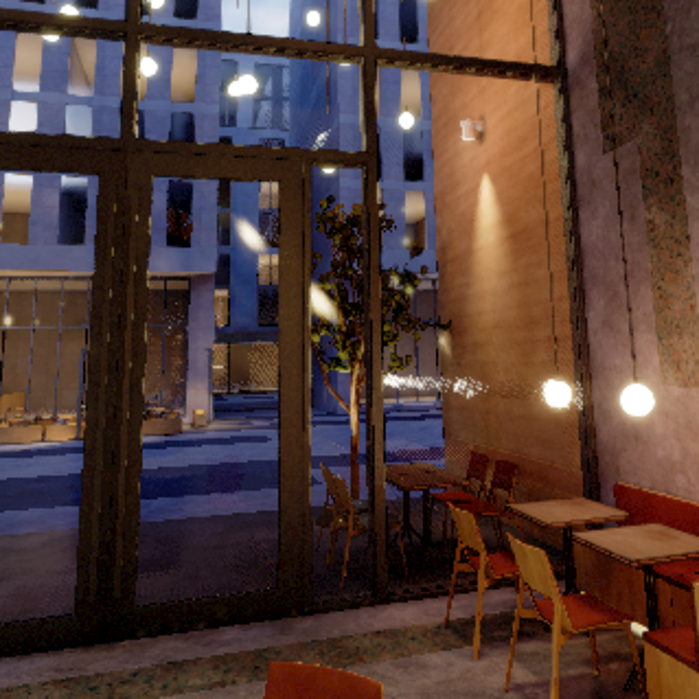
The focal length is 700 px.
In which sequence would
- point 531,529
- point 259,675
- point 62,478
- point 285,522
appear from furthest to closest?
point 62,478
point 531,529
point 285,522
point 259,675

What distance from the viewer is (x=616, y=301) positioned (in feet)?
19.2

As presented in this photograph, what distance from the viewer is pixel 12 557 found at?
8.03 meters

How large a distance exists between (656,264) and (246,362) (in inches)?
2254

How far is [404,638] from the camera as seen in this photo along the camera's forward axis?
522 cm

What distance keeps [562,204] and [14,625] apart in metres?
5.48

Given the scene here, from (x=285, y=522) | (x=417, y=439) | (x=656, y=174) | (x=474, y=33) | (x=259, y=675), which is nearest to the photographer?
(x=259, y=675)

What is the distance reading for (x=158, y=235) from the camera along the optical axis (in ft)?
94.6

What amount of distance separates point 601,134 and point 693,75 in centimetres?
124

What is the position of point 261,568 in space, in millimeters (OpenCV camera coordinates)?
(-772, 1940, 7108)

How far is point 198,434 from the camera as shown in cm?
2461

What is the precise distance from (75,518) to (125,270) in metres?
7.56

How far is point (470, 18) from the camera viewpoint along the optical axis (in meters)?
8.64

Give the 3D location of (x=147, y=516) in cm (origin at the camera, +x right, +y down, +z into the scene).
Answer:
(-305, 242, 1186)

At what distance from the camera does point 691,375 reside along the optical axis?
16.5 feet

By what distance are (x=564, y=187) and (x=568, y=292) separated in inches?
40.0

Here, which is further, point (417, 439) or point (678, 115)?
point (417, 439)

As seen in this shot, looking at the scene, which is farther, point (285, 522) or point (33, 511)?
point (33, 511)

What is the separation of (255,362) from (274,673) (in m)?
59.4

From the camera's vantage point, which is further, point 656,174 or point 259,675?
point 656,174

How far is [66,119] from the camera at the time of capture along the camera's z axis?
93.5ft

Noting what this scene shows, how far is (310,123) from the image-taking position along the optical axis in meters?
38.1

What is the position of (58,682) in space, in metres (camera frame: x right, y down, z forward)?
(-1.74, 1.95, 4.91)
